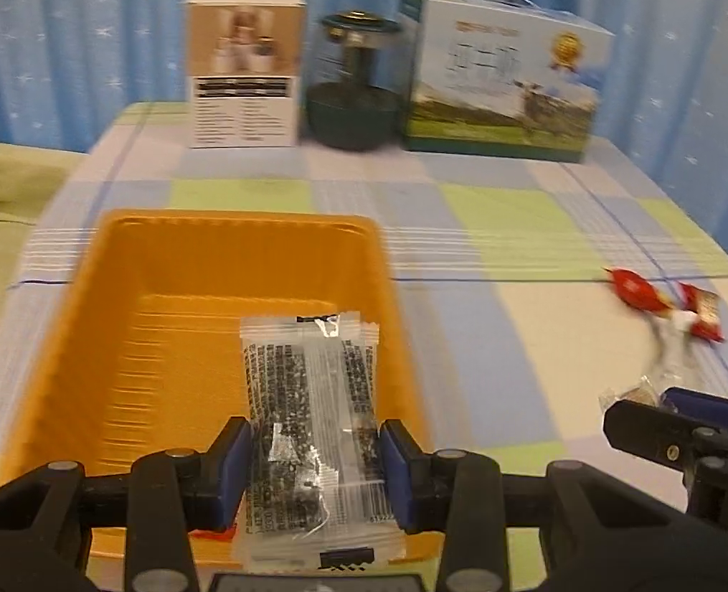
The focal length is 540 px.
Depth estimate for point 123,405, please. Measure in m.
Around 0.324 meters
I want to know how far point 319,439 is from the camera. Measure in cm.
Around 14.5 centimeters
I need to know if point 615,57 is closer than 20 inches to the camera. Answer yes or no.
No
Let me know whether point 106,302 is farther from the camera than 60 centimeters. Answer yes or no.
No
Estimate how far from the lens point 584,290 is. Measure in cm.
Around 48.8 centimeters
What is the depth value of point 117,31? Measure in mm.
Around 876 millimeters
